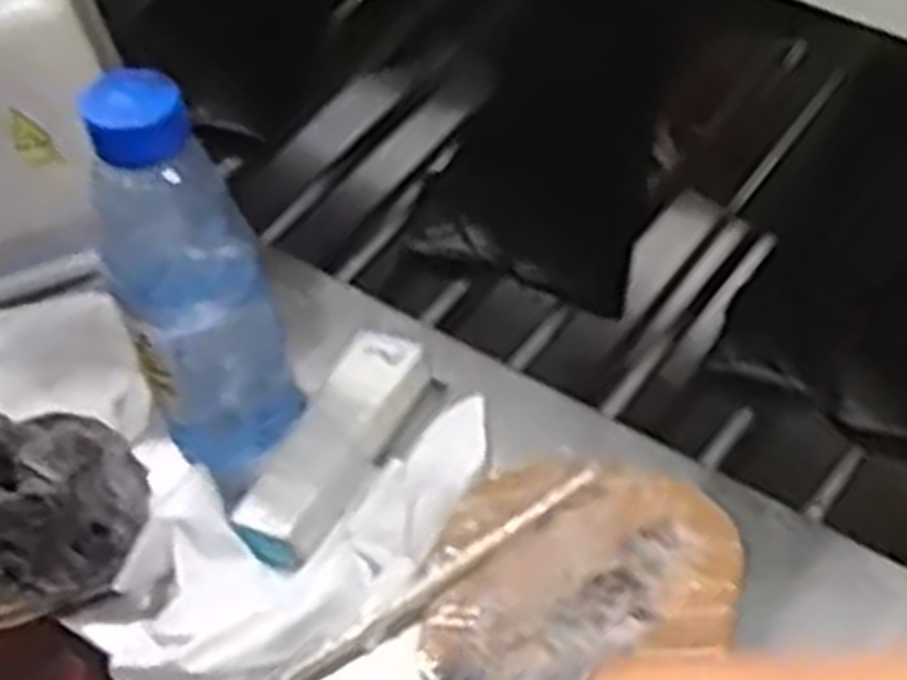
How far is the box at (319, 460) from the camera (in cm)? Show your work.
Endpoints: (397, 336), (248, 541)
Real span ≈ 12.6 cm
Span in pixels = √((397 - 248)² + (541 - 336)²) = 253 px
Focal length ≈ 1310 px
Distance from the camera = focal length × real span / span in pixels = 1310 × 12.6 / 253 = 65.2 cm
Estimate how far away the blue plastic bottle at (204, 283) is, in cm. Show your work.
Endpoints: (106, 70), (263, 462)
Real span ≈ 19.3 cm
Span in pixels = √((263 - 106)² + (462 - 70)²) = 422 px
Distance from the camera = focal length × real span / span in pixels = 1310 × 19.3 / 422 = 59.9 cm
